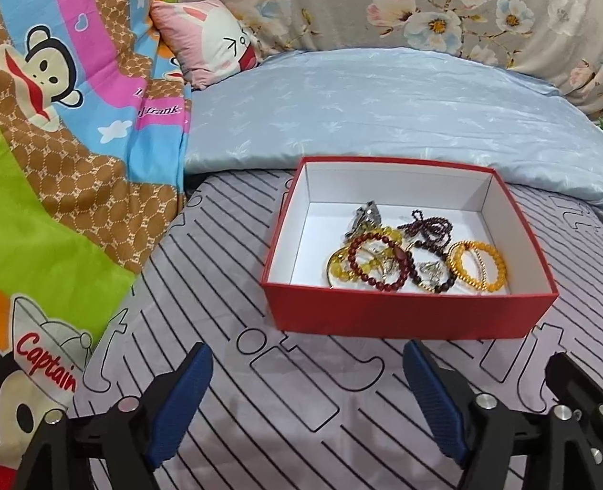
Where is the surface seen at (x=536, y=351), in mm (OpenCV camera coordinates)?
(211, 92, 186)

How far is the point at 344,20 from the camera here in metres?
0.82

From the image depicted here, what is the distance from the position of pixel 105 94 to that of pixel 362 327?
586mm

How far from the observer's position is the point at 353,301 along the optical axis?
0.623ft

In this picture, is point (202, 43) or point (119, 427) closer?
point (119, 427)

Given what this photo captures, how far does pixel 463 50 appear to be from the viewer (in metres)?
0.81

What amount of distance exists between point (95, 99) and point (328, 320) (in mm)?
537

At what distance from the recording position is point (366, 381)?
0.20 m

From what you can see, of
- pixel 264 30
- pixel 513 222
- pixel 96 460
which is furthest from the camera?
pixel 264 30

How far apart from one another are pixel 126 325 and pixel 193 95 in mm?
691

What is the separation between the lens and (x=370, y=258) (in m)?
0.28

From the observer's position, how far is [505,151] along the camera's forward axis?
1.201ft

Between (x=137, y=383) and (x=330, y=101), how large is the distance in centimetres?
55.4

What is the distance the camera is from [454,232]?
11.79 inches

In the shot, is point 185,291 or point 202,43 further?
point 202,43

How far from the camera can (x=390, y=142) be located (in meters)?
0.39

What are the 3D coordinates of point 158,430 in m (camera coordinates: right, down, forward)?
(-0.038, 0.048, 0.059)

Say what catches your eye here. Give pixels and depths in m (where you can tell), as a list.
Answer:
- cartoon monkey blanket [19,143]
- dark beaded string [431,230]
- dark red bead bracelet [379,258]
- orange bead bracelet [479,266]
- pink rabbit pillow [209,49]: 0.703 m
- silver watch [367,216]: 0.309 m
